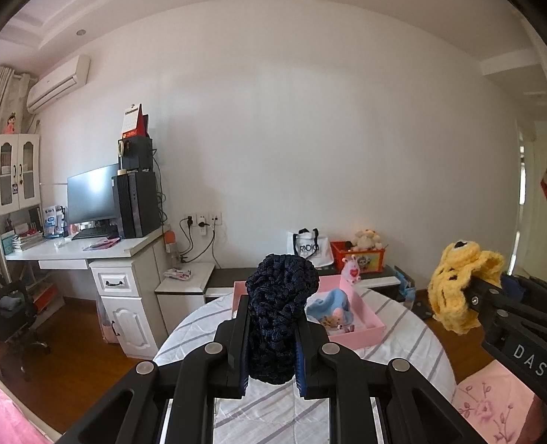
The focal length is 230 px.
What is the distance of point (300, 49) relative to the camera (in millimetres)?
1449

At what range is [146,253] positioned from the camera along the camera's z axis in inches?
48.01

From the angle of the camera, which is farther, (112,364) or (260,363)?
(112,364)

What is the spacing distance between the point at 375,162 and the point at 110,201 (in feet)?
6.64

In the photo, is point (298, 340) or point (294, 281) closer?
point (298, 340)

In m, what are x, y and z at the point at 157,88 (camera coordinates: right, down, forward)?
(-0.879, -1.064, 1.435)

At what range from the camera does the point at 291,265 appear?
0.357 feet

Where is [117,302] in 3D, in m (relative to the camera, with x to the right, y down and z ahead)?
(-0.942, 0.459, 1.123)

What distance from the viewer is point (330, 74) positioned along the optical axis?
4.927ft

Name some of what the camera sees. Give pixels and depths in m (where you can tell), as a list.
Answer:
- pink tray [367,322]: 0.435 m
- round table [268,413]: 0.268 m
- pink bed [498,413]
- white desk [79,251]: 1.036 m

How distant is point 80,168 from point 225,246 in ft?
4.91

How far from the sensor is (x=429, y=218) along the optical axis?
1.78 meters

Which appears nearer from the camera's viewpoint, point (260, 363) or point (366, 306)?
point (260, 363)

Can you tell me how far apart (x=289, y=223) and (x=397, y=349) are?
136.6cm

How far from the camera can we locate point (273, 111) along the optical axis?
1539 millimetres

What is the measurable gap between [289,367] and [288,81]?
1.80 meters

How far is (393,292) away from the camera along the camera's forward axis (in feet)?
4.69

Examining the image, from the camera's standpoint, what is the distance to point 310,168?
1.63 metres
